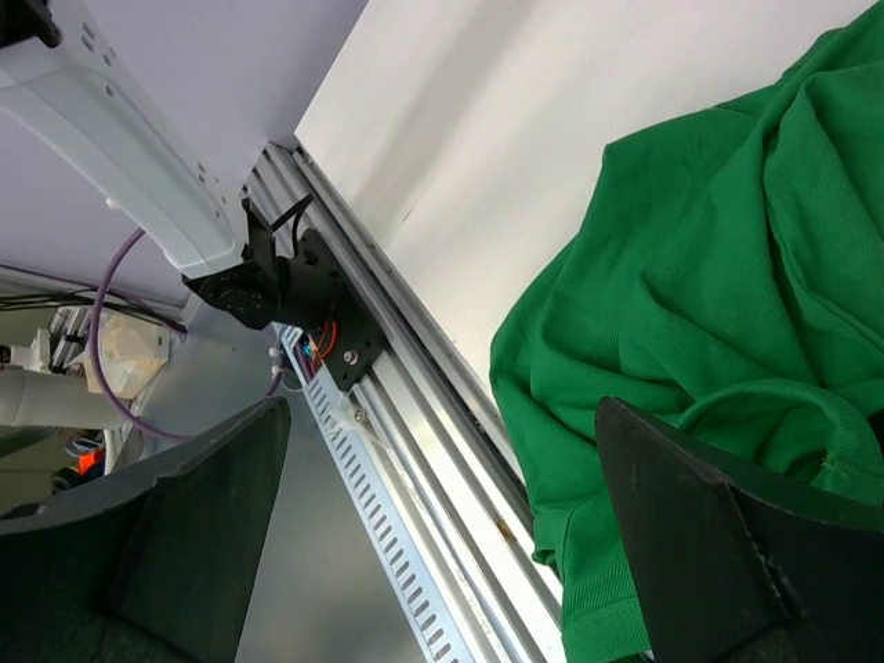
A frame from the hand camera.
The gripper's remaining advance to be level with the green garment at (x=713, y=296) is 11.4 cm.
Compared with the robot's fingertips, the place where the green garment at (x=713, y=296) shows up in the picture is higher.
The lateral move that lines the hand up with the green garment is 14.0 cm right.
